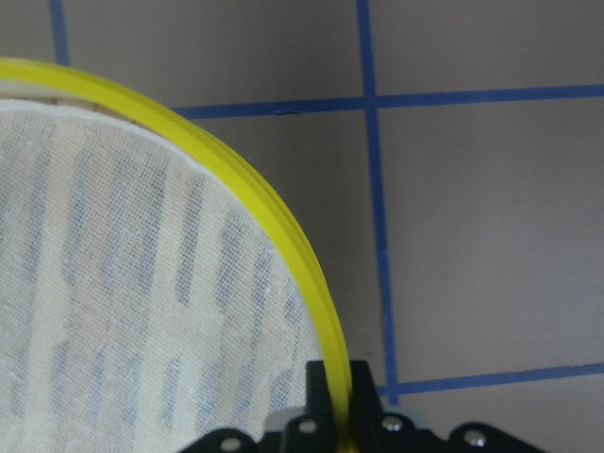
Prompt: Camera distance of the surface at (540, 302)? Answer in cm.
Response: 37.3 cm

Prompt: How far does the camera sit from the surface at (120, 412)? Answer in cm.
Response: 17.5 cm

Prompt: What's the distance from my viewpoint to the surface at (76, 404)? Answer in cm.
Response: 17.8 cm

